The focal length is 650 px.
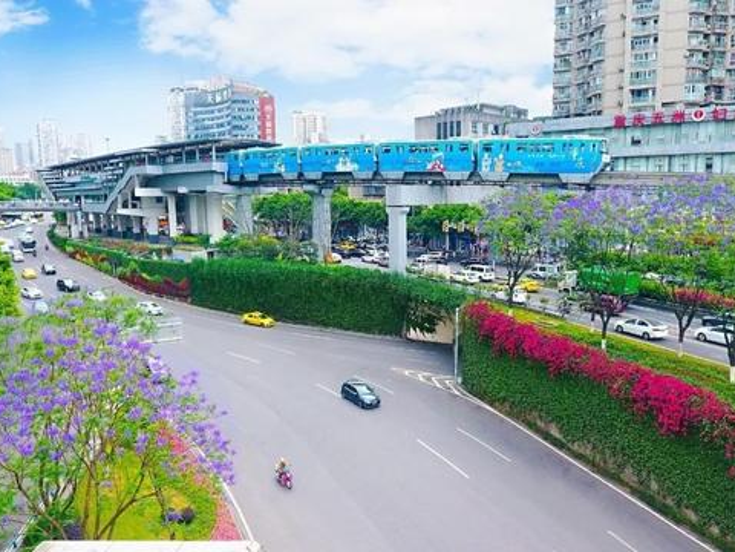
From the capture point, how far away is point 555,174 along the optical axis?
39.9 m

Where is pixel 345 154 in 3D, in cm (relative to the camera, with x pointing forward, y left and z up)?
(4928, 165, 922)

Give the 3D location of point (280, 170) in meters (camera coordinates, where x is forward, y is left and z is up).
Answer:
(55.31, 7.27, 8.86)

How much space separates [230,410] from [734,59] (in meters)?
61.3

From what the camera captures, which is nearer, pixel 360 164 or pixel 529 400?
pixel 529 400

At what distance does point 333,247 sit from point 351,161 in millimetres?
30188

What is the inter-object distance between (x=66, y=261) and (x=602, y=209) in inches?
2700

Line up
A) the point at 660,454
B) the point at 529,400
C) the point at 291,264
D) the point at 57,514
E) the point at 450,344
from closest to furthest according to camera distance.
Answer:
the point at 57,514 < the point at 660,454 < the point at 529,400 < the point at 450,344 < the point at 291,264

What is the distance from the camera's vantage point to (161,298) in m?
56.3

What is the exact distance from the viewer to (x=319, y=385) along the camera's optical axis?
105ft

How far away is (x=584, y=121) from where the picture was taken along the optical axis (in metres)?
64.2

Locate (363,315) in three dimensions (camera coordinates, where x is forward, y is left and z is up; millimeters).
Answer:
(41399, 221, -2486)

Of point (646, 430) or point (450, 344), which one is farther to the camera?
point (450, 344)

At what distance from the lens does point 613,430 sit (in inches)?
848

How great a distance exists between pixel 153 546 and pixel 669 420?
14.9 m

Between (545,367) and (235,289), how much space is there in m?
29.4

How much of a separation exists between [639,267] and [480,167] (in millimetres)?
15671

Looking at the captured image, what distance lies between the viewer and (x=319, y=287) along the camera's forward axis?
4339cm

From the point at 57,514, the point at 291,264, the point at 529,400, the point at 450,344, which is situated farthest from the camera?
the point at 291,264

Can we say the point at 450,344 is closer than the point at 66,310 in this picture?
No

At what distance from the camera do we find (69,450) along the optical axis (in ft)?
51.8

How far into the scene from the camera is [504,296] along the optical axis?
4080cm

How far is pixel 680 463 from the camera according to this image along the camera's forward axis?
18.9 meters
